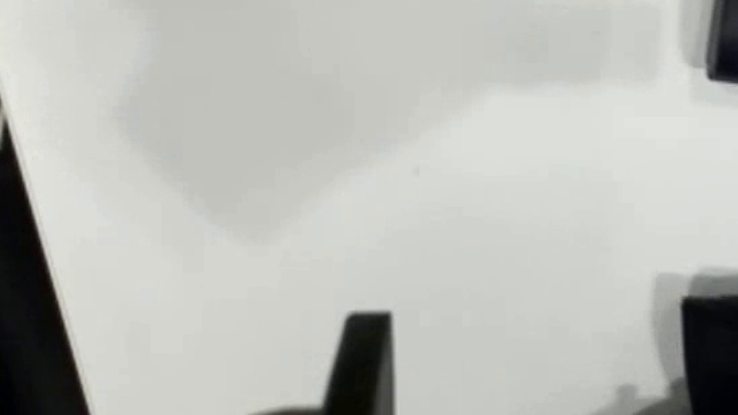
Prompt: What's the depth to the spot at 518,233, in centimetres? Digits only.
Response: 40.4

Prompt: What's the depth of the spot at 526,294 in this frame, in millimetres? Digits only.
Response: 413

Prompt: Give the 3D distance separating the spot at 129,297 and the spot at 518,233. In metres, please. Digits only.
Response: 0.183

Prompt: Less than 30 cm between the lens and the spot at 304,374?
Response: Nope.

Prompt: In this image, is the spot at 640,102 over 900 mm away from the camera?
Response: Nope.

